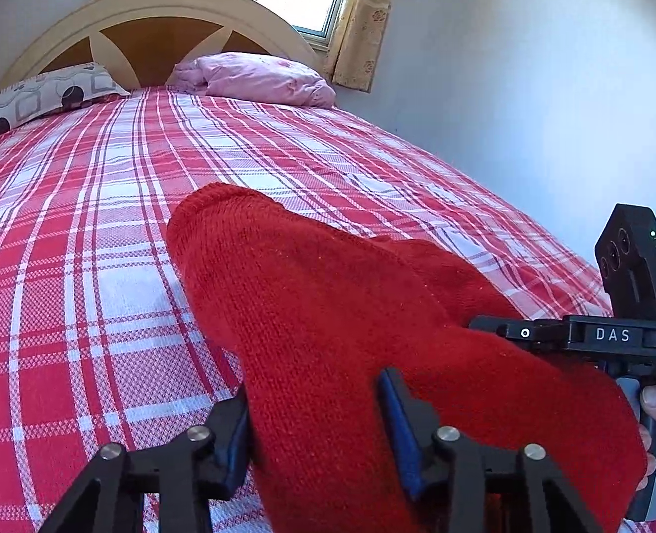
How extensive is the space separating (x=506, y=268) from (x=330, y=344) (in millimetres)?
299

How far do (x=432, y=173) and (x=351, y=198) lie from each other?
344 millimetres

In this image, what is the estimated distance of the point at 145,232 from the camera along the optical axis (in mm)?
200

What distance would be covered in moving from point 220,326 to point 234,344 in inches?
0.46

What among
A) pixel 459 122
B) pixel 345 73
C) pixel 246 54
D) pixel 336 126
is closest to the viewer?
pixel 336 126

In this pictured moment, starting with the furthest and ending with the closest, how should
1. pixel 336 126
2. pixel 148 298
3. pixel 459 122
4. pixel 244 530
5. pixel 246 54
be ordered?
pixel 459 122, pixel 246 54, pixel 336 126, pixel 148 298, pixel 244 530

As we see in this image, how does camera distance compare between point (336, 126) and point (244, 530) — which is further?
point (336, 126)

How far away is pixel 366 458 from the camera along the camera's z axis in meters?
0.076

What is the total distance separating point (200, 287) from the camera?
12.2 cm

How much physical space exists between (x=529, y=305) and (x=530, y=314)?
1.7cm

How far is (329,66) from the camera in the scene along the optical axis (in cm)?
133.7

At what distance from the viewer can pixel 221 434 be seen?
0.071m

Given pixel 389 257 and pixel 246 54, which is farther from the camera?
pixel 246 54

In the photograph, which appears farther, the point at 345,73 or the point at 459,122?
the point at 459,122

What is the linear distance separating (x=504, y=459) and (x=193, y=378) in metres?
0.131

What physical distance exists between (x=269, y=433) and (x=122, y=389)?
0.267 ft

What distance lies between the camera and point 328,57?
4.312 feet

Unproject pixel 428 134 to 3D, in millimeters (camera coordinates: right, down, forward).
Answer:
(646, -867, 1773)

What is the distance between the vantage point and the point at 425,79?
169.8cm

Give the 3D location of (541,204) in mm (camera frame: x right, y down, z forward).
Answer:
(1041, -331, 1203)

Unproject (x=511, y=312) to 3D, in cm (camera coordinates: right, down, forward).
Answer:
(13.1, 3.0, 18.7)

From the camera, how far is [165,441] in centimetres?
9.7

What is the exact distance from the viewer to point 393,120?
1.878 metres
